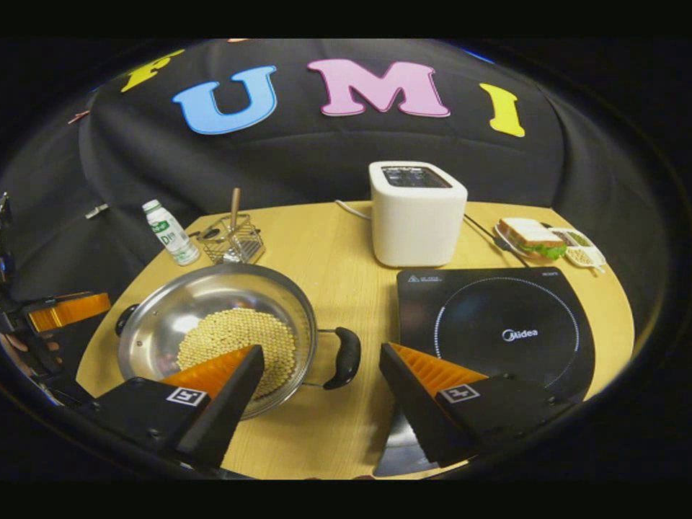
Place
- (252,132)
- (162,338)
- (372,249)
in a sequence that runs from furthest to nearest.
(252,132), (372,249), (162,338)

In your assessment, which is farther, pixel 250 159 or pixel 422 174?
pixel 250 159

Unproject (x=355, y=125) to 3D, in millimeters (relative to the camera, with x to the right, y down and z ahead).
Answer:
(43, -451, 513)

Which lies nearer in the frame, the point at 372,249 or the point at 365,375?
the point at 365,375

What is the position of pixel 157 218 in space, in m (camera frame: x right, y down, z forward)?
(-0.413, -0.119, 0.335)

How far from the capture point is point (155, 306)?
22.1cm

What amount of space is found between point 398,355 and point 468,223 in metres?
0.45

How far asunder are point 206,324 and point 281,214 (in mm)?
415

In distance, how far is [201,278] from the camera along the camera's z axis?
27.2cm

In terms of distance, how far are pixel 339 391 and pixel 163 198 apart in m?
1.01

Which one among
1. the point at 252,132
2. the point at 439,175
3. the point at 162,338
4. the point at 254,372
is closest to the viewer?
the point at 254,372

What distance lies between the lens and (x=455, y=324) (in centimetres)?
20.4

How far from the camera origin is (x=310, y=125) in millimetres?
517

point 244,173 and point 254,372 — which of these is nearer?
point 254,372

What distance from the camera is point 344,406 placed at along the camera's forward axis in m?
0.18

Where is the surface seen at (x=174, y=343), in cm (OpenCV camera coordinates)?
(-24.5, 13.4, 21.4)

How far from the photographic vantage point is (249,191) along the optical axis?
0.70m

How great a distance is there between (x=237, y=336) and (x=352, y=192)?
1.997 ft

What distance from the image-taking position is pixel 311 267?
385 millimetres

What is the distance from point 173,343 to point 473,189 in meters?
0.92

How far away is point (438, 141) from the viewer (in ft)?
1.70

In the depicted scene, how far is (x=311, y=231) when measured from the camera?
0.49 meters

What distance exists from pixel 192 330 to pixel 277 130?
0.65 metres
